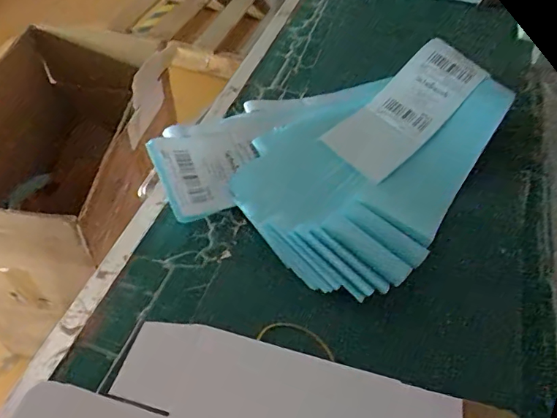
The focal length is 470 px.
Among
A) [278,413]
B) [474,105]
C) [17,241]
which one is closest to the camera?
[278,413]

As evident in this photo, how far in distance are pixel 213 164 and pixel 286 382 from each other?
8.56 inches

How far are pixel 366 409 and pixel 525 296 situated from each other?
0.626 ft

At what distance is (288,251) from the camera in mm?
416

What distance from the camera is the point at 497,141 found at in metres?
0.519

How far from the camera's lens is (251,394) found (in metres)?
0.346

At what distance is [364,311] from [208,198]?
0.570 feet

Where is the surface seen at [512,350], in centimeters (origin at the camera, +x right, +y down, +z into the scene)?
(19.6, 11.9, 39.6)

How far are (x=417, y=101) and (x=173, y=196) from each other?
0.314 metres

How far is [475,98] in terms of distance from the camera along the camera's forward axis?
1.796 feet

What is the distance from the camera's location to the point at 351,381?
35.1 cm

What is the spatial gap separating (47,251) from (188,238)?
1.421ft

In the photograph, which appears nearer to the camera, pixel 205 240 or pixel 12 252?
pixel 205 240

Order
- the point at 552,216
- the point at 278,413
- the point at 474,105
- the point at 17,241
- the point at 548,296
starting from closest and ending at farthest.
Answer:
the point at 278,413 < the point at 548,296 < the point at 552,216 < the point at 474,105 < the point at 17,241

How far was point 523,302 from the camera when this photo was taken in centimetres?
42.5

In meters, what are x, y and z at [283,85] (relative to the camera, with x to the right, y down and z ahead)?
(0.007, -0.161, 0.615)

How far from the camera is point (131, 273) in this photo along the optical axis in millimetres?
415

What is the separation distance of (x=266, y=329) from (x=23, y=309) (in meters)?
0.694

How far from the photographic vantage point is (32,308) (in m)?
0.885

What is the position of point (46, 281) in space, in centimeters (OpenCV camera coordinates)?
(-40.2, 12.6, 81.9)

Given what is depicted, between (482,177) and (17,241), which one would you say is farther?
(17,241)

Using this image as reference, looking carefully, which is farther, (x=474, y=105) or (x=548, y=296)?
(x=474, y=105)

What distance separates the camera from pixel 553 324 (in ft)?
1.309
